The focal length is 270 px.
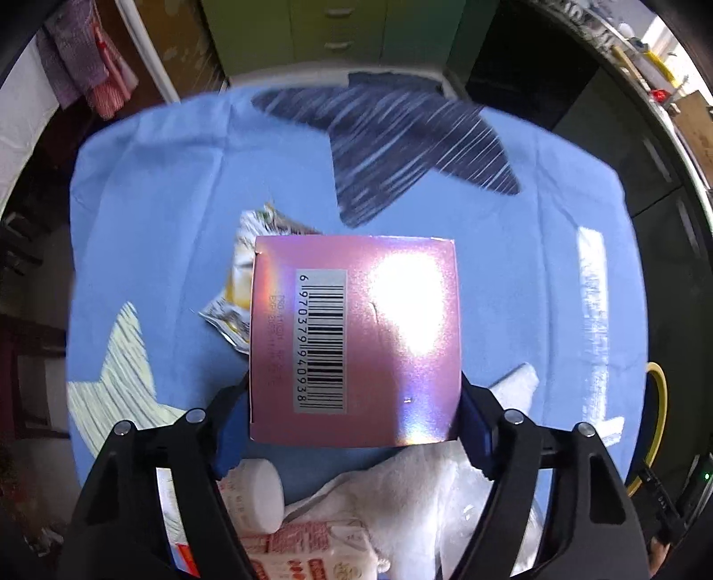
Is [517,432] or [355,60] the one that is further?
[355,60]

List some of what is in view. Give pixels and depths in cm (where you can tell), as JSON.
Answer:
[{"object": "blue tablecloth", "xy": [170, 214], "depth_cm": 17.5}, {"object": "small white bottle", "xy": [263, 495]}, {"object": "white towel", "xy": [428, 482], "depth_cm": 12.0}, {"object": "crumpled snack wrapper", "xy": [241, 286], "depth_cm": 13.1}, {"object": "shiny pink box", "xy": [357, 339], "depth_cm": 9.0}]

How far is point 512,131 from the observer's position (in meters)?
0.19

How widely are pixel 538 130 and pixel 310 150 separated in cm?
21.9

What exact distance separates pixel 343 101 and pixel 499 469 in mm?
246

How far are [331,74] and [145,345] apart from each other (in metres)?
1.63

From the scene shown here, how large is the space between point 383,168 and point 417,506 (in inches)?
8.73

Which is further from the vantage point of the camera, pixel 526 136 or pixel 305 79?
pixel 305 79

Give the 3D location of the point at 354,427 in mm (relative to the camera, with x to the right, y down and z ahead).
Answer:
(0, 45, 85)

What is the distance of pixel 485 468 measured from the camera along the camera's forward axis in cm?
6.0

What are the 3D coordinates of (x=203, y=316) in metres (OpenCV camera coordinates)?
(-0.097, 0.015, 0.158)

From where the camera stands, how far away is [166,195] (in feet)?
0.58

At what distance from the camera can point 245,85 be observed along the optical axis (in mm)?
1180

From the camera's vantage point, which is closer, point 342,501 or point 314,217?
point 342,501

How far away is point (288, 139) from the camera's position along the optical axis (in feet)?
0.61

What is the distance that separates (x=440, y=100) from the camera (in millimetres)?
183

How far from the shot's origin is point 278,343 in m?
0.09

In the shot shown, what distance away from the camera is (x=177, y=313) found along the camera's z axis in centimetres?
16.0
